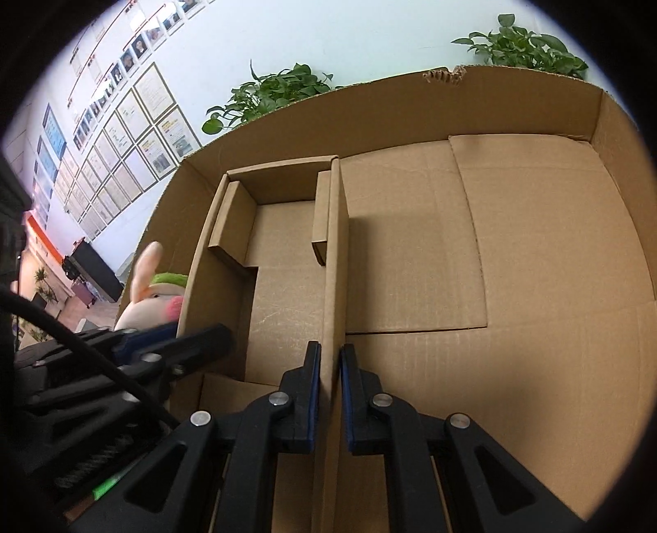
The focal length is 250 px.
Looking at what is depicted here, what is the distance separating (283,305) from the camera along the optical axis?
158mm

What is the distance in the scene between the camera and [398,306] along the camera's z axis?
164 mm

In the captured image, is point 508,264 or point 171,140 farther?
point 171,140

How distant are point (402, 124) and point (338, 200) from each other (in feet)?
0.48

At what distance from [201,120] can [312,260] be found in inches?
55.00

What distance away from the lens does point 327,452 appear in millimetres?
96

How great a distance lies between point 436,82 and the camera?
16.1 centimetres

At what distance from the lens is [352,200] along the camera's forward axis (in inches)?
8.51

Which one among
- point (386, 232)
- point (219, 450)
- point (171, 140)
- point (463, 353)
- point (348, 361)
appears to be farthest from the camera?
point (171, 140)

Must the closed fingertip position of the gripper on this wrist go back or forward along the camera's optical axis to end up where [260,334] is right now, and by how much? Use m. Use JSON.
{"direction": "forward", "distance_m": 0.025}

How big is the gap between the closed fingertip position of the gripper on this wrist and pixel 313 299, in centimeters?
3.9

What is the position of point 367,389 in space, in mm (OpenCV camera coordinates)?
(13, 39, 87)

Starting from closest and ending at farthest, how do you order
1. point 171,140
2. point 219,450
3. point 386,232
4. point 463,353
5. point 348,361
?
point 219,450 → point 348,361 → point 463,353 → point 386,232 → point 171,140

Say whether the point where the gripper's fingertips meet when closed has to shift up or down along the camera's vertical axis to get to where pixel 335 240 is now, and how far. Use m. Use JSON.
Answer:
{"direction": "up", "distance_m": 0.061}

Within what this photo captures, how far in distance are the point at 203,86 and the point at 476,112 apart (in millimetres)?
1330

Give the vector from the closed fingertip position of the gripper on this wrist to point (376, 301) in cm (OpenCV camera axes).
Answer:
(2.9, -2.5, 4.1)

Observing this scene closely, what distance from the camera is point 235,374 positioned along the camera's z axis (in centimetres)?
15.0

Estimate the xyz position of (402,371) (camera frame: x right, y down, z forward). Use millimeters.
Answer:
(44, 54, 146)

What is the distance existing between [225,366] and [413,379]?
12.0cm

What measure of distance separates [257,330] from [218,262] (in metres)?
0.05

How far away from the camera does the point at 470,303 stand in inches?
5.80

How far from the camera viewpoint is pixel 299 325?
149 millimetres

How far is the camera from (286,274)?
16.6 cm

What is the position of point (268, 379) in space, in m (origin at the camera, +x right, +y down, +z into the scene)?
(-0.038, 0.058, 0.141)

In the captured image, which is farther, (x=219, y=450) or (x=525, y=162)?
(x=525, y=162)

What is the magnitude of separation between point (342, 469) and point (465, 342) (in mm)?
110
